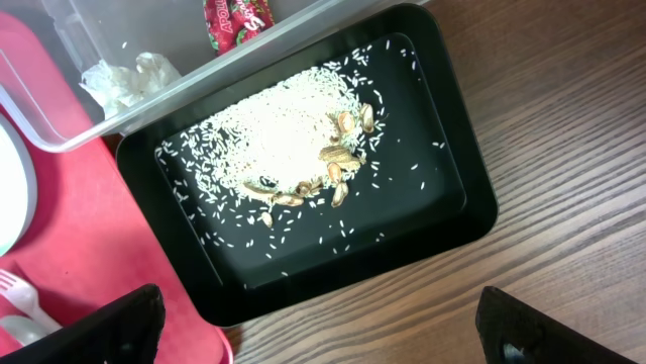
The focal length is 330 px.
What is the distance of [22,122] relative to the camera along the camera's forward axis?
0.195m

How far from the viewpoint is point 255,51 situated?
0.187 meters

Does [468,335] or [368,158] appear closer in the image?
[368,158]

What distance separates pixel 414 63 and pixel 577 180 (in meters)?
0.175

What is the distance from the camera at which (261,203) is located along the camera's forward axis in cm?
30.2

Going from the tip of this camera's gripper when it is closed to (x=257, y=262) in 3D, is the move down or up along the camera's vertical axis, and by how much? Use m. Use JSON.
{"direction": "down", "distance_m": 0.044}

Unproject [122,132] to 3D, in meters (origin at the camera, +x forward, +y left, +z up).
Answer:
(0.267, 0.162, 0.040)

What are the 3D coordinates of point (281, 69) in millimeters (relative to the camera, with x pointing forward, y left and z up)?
(263, 31, 90)

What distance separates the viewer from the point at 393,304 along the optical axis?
1.046 ft

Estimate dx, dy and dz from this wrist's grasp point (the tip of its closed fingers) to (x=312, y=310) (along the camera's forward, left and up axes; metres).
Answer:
(0.232, 0.007, -0.095)

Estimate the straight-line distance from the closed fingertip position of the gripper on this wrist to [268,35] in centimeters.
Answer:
14.4

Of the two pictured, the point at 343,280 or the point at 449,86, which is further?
the point at 343,280

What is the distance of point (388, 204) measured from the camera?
29.5 cm

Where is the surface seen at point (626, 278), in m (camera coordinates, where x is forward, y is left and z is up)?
(0.296, -0.280, -0.089)

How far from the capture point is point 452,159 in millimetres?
282

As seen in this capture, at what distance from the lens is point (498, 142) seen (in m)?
0.278

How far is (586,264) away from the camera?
29.6 centimetres

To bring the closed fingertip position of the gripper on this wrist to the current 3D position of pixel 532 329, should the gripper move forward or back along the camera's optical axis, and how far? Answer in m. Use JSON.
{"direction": "back", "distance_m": 0.024}

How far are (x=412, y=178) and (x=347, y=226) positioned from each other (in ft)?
0.238

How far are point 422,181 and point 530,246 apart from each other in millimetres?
118

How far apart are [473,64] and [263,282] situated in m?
0.272

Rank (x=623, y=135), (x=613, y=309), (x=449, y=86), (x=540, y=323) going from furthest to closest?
(x=613, y=309) > (x=623, y=135) > (x=449, y=86) > (x=540, y=323)

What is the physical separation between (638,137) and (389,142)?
0.674 feet

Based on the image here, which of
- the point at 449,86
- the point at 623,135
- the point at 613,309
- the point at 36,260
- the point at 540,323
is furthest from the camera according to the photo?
the point at 36,260

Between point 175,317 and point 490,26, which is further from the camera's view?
point 175,317

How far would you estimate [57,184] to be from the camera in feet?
1.031

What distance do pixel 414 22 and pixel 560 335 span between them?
23.3 cm
